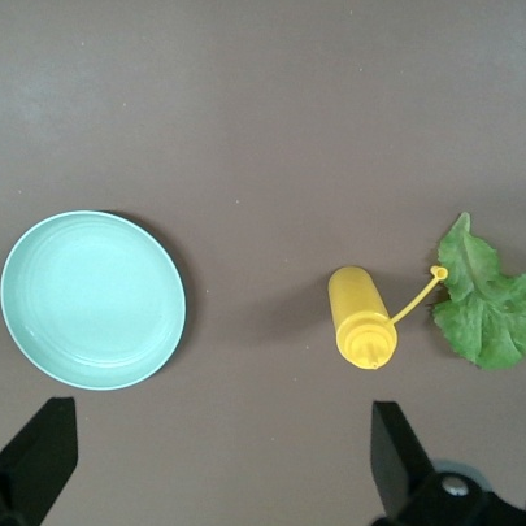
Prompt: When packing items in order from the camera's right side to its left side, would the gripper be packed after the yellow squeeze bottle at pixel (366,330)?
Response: yes

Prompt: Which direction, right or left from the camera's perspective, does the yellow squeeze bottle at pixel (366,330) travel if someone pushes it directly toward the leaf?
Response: right

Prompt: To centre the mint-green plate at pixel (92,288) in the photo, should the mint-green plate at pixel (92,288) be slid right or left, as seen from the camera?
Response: right

